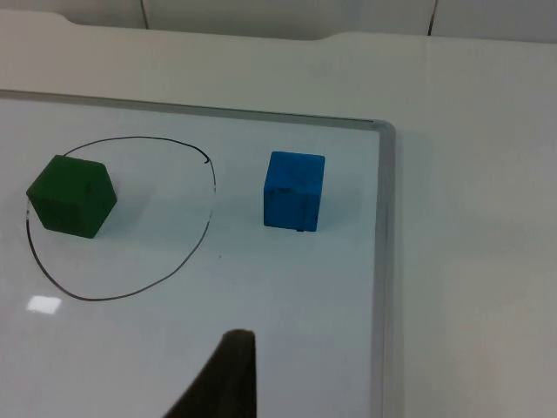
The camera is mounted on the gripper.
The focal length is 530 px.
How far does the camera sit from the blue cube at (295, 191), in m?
Roughly 0.452 metres.

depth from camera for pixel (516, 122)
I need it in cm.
Roughly 59.7 centimetres.

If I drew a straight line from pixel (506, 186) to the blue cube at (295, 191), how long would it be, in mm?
Roughly 225 millimetres.

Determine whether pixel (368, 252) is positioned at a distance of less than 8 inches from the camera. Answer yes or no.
No.

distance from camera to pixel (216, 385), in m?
Roughly 0.092 metres.

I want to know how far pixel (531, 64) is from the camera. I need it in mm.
Roughly 671 millimetres.

